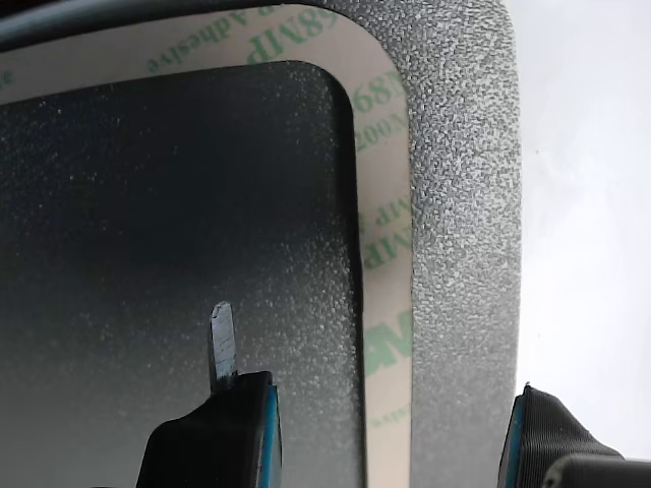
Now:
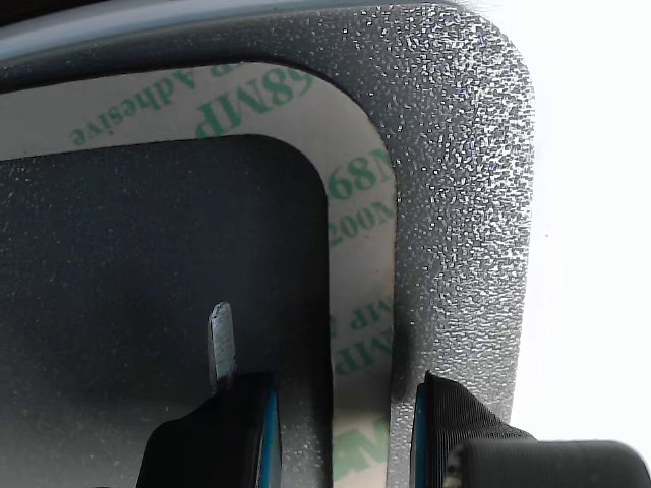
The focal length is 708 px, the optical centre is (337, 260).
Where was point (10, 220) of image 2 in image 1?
[90, 139]
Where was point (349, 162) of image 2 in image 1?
[369, 81]
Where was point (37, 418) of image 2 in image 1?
[100, 325]
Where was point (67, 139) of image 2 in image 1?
[144, 68]
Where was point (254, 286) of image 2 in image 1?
[295, 189]
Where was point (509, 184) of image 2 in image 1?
[499, 103]
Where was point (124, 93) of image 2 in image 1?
[190, 29]
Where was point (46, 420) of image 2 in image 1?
[109, 326]
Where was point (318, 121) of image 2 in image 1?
[343, 49]
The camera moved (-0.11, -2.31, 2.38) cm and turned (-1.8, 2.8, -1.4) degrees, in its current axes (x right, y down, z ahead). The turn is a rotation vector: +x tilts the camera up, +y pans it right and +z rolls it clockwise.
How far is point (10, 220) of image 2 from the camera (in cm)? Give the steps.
Same point in image 1: (90, 139)
Lens distortion: too large to triangulate
Estimated depth ~ 10.4 cm
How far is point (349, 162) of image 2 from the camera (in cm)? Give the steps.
Same point in image 1: (369, 81)
Lens distortion: small
Without the rotation = (369, 81) rotated by (1.8, -2.8, 1.4) degrees = (339, 58)
Parallax in y = 58 - 162 = -104 px
Pixels from centre = 58 - 260 = -202 px
Depth = (focal length * move down - pixels from centre * move ahead) / parallax = (708 * (-2.31) - (-202) * 2.38) / (-104) = (-1635.48 - (-480.76)) / (-104) = -1154.72 / (-104) = 11.1 cm
